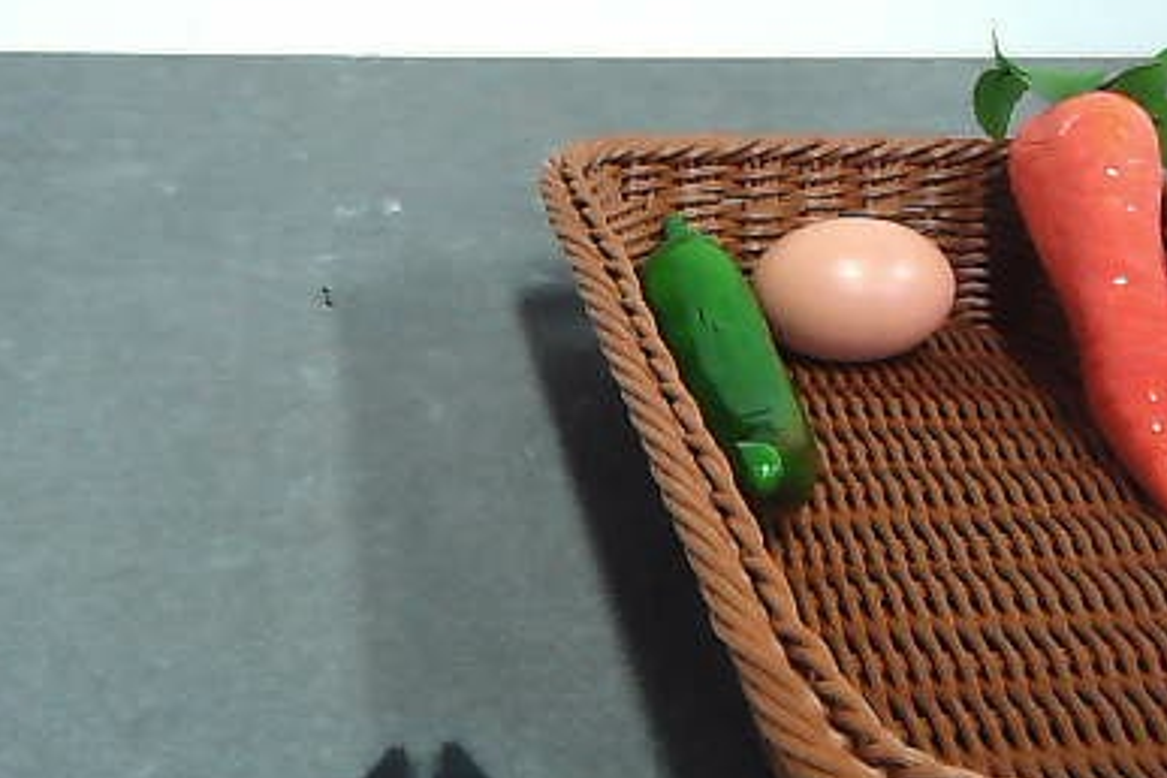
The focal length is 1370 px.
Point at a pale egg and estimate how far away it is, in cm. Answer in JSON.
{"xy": [854, 287], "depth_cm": 42.9}
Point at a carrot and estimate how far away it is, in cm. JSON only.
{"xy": [1111, 287], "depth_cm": 40.5}
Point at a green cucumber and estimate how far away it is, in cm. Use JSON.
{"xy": [734, 360], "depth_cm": 36.9}
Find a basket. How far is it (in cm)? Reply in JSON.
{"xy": [1008, 634], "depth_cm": 33.5}
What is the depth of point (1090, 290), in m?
0.408
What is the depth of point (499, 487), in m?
0.398
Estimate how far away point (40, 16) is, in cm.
72.7
